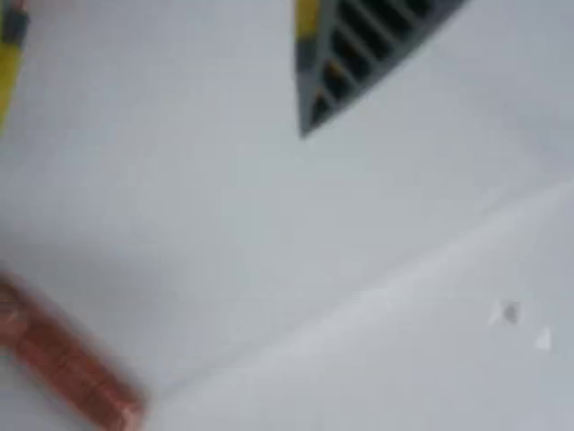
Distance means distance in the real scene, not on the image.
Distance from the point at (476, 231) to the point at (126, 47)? ~183 millimetres
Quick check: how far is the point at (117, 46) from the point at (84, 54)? ~15 millimetres
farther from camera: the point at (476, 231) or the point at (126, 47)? the point at (476, 231)
